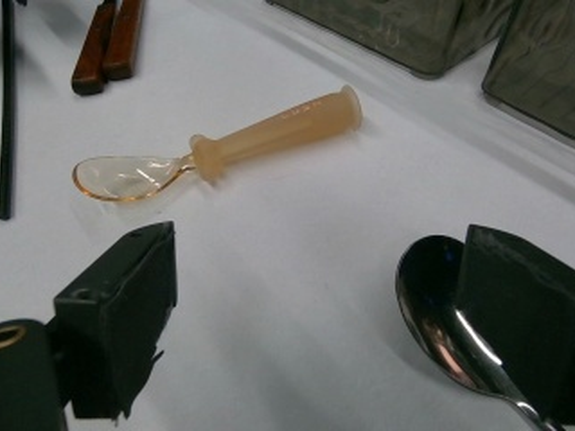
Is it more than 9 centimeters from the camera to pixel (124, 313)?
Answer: no
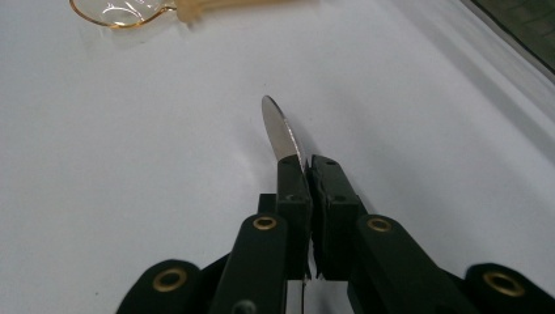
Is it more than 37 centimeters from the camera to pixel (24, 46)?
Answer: no
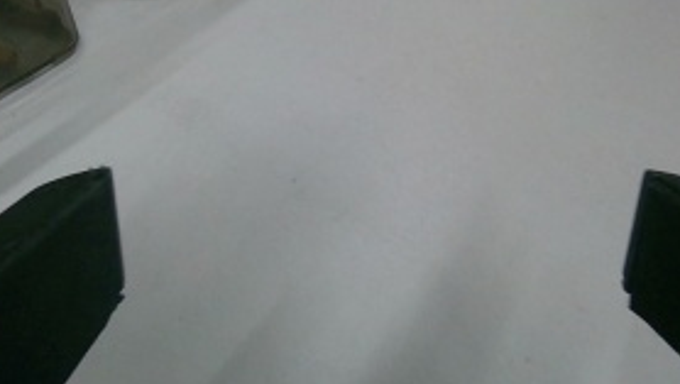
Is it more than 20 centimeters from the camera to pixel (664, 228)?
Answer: no
